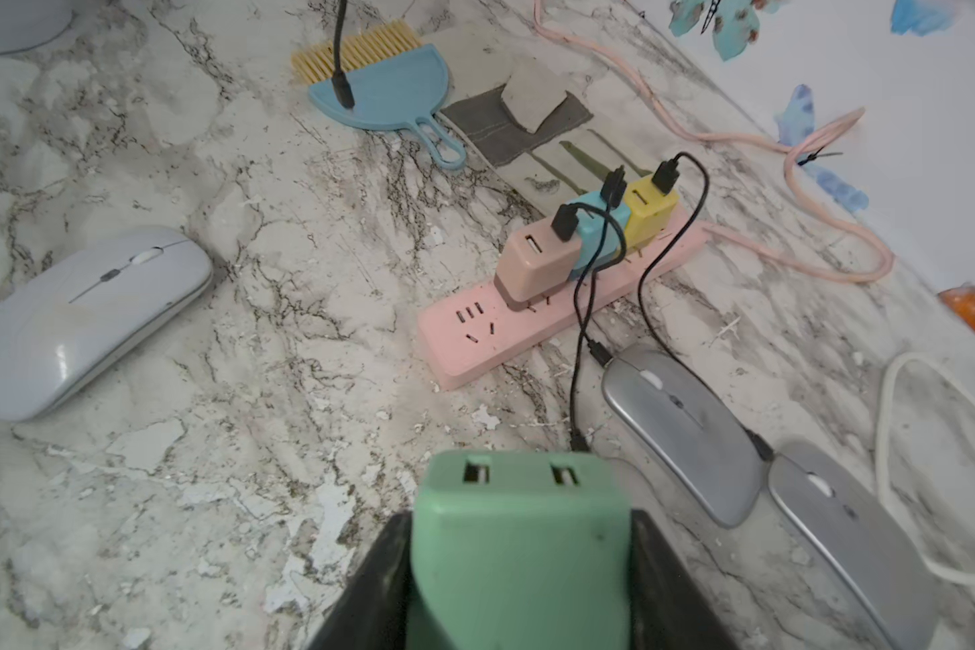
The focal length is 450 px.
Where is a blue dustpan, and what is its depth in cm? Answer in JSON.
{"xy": [399, 88], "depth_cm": 37.8}
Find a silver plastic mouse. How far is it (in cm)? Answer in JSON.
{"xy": [82, 314], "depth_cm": 22.0}
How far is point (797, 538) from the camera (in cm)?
27.2
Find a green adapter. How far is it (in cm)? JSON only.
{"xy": [520, 532], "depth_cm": 7.5}
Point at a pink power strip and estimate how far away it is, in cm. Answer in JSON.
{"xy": [475, 333], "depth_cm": 26.0}
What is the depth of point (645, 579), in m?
0.078
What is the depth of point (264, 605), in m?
0.200
